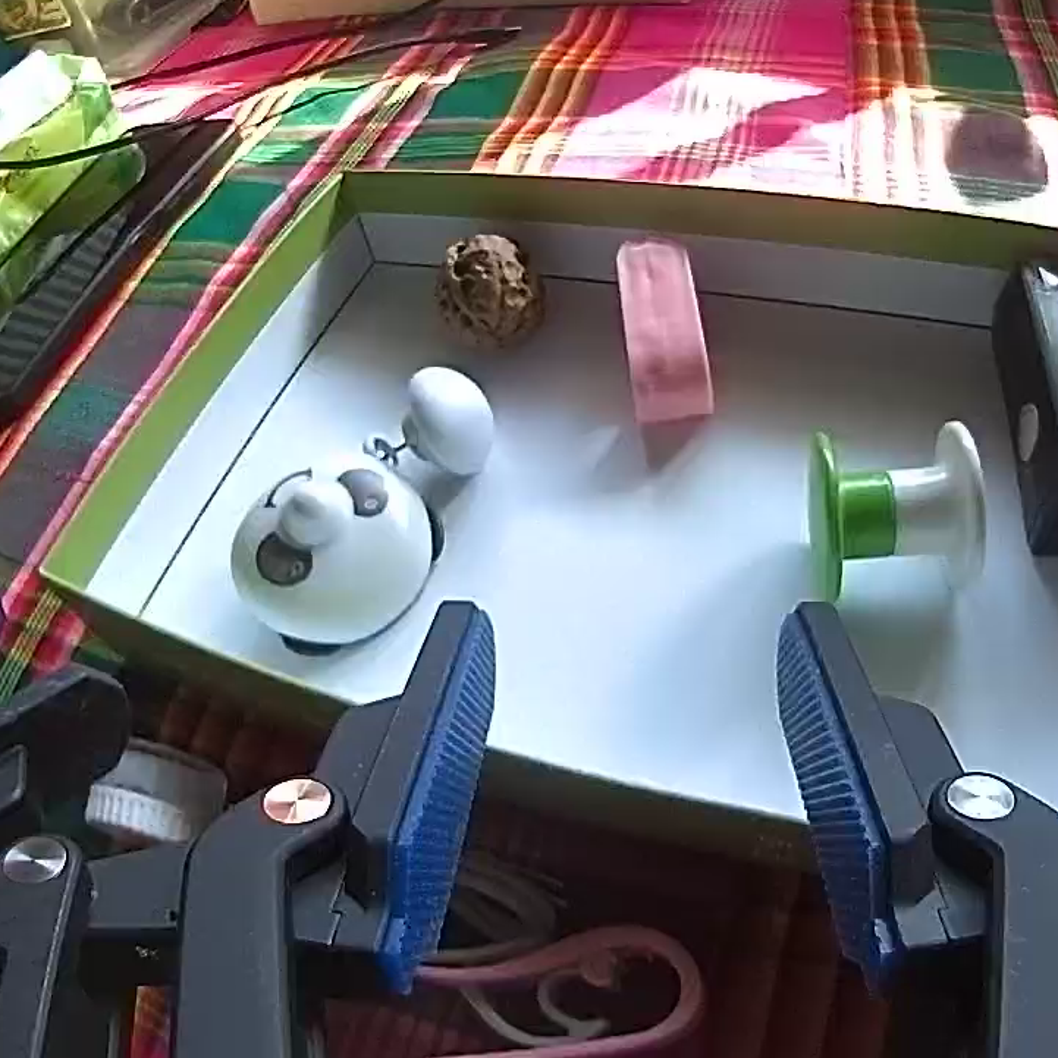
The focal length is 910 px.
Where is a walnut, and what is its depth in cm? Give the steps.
Pixel: (492, 291)
Edges: (490, 234), (490, 344)
Size in the image = 344 − 234 = 110 px
Real size ≈ 2.8 cm
Distance from the camera = focal length × real size ÷ size in the image = 910 × 2.8 ÷ 110 = 23.2 cm
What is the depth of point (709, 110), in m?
0.310
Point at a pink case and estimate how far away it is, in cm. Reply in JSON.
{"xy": [665, 349], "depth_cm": 20.2}
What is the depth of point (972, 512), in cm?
15.5
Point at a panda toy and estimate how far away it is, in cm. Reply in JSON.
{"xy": [335, 555], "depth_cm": 17.7}
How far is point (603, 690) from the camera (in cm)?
17.1
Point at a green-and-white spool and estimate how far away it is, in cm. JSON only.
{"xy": [892, 511], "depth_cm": 16.3}
